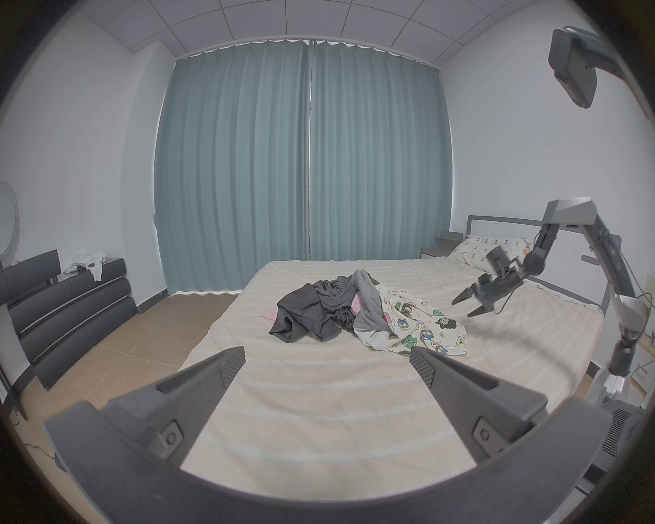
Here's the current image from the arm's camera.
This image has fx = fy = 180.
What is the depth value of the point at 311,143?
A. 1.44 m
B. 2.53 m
A
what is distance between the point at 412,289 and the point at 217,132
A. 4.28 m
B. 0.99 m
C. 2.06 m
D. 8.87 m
C
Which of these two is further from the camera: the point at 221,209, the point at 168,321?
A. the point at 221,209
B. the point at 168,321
A
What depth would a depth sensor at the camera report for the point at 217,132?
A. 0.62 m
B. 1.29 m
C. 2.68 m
B
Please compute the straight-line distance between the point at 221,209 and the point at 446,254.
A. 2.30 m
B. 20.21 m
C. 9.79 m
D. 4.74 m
A
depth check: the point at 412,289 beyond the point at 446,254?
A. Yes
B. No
B
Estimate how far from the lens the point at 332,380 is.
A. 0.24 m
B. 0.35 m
B
